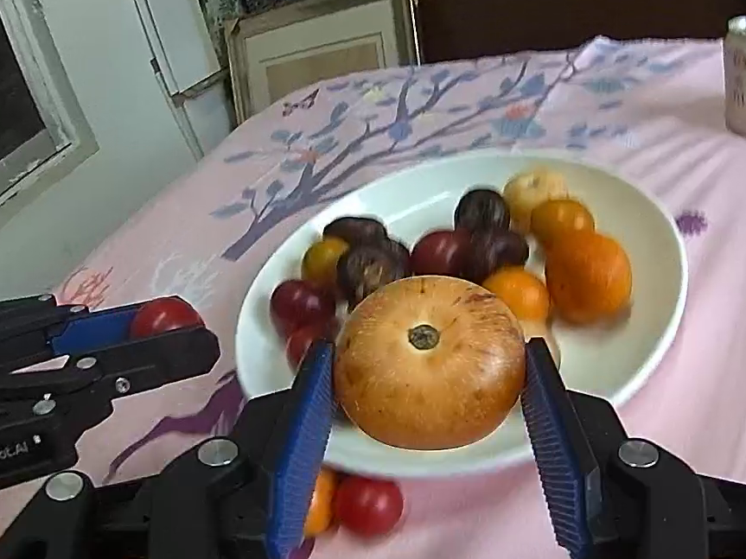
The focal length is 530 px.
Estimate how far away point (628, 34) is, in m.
1.110
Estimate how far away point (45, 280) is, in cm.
111.2
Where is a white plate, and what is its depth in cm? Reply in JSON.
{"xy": [611, 360], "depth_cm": 24.2}
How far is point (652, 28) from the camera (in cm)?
108.0
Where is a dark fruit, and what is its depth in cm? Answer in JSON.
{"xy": [481, 208], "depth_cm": 32.8}
